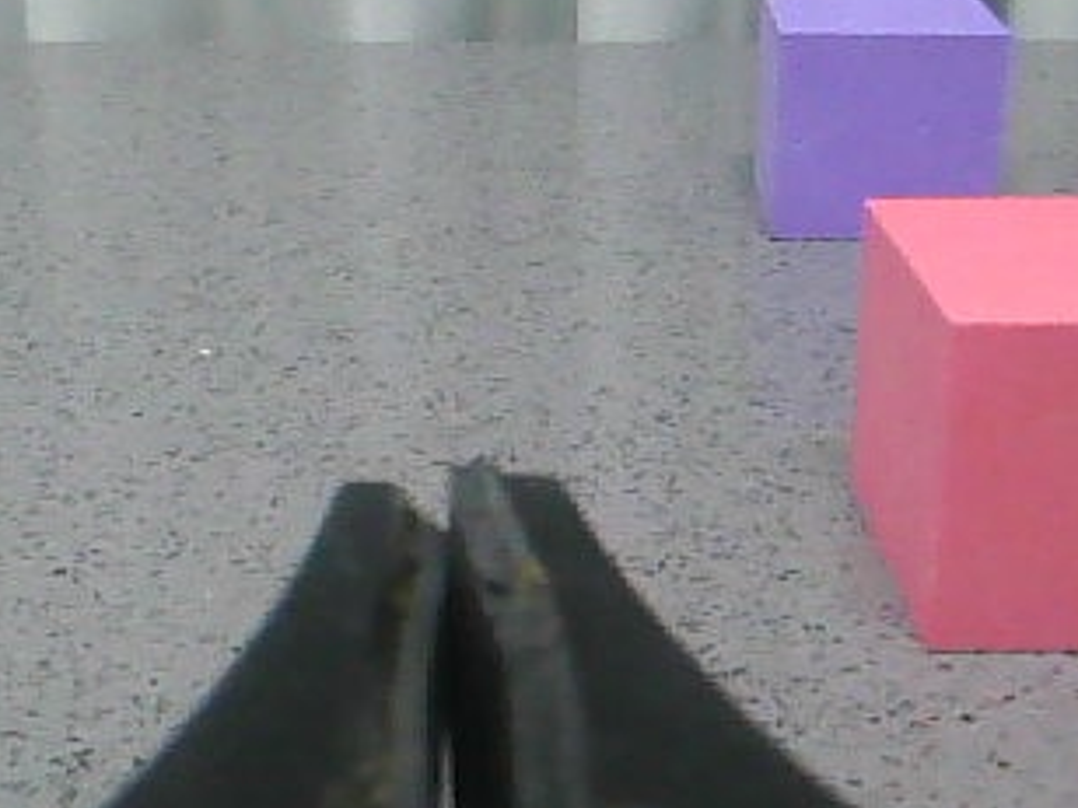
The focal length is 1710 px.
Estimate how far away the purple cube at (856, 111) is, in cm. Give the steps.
Actual size ≈ 6.4 cm
Edge pixels: (761, 111), (1002, 111)
Size in pixels = 1002 − 761 = 241 px
Distance = focal length × actual size / size in pixels = 1710 × 6.4 / 241 = 45.4 cm
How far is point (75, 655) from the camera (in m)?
0.29
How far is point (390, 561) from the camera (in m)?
0.10
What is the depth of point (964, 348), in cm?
27.5
